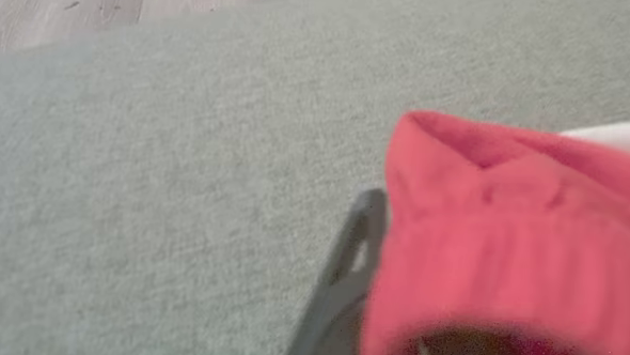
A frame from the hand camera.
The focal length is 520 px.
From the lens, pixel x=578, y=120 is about 157 mm away.
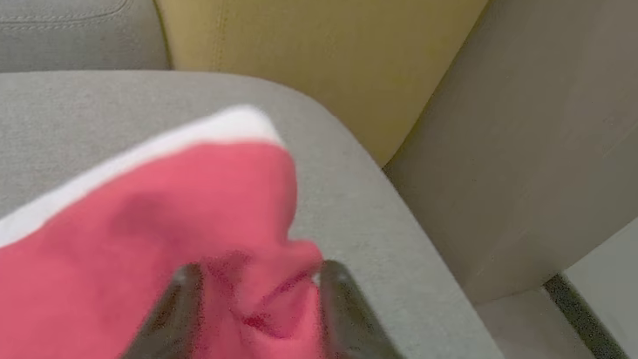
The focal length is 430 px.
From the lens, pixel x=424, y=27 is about 459 mm away.
